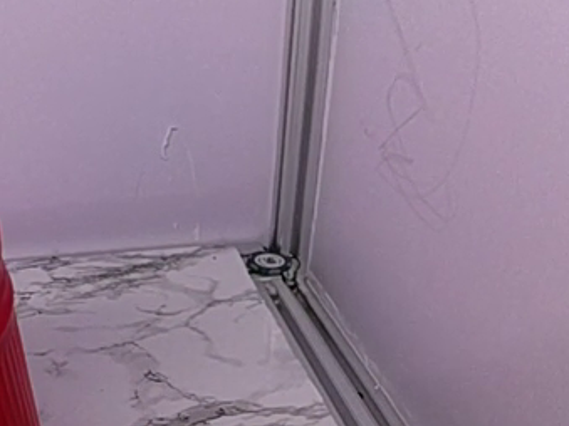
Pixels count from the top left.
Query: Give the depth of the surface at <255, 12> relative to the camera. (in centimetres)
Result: 46.8 centimetres, roughly.
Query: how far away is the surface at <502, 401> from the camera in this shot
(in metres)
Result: Maybe 0.278 metres.
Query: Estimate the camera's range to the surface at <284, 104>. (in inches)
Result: I'd say 19.5 inches.
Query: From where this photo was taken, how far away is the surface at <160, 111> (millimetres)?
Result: The surface at <160, 111> sits about 472 millimetres away.
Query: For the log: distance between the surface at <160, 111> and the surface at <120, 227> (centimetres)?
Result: roughly 10.9 centimetres
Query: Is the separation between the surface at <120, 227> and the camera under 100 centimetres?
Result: Yep
